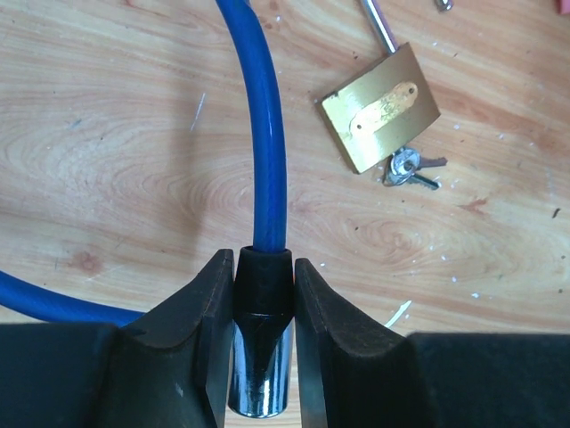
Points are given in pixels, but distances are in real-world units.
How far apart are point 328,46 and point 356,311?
0.598 feet

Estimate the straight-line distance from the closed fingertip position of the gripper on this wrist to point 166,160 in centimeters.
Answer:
9.9

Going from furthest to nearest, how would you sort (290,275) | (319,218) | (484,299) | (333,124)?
(484,299) > (319,218) > (333,124) > (290,275)

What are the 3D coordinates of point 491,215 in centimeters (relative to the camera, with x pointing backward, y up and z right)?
(-29.1, -0.1, 15.2)

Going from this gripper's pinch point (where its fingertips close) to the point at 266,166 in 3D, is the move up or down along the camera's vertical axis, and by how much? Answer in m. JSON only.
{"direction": "up", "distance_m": 0.037}

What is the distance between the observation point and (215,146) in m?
0.218

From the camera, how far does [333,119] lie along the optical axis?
0.223 metres

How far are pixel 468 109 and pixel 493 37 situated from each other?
1.95 inches

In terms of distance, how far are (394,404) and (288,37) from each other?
214 mm

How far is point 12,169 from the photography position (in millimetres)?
188

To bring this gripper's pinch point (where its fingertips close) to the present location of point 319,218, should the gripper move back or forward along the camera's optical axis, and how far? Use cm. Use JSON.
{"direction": "forward", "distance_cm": 9.8}

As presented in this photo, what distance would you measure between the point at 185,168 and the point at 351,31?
0.418ft

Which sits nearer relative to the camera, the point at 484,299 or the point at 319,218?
the point at 319,218

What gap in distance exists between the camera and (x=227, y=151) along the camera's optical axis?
0.221 meters

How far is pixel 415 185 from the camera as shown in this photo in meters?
0.265

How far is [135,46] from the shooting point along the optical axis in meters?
0.196

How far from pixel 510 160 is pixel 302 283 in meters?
0.241

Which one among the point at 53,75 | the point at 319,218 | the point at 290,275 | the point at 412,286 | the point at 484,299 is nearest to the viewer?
the point at 290,275

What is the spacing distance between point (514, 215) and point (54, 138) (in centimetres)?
31.4

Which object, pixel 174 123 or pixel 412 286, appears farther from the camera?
pixel 412 286

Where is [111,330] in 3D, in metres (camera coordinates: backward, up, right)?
(-0.039, -0.012, -0.018)

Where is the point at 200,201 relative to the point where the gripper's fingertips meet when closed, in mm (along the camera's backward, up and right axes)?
(-73, 27, -41)

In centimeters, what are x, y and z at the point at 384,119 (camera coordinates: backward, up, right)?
(-22.9, 5.6, 5.8)

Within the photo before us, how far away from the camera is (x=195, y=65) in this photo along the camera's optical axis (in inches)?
8.16

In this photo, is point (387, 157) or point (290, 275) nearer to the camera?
point (290, 275)

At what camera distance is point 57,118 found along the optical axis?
19.1 cm

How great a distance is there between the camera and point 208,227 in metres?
0.226
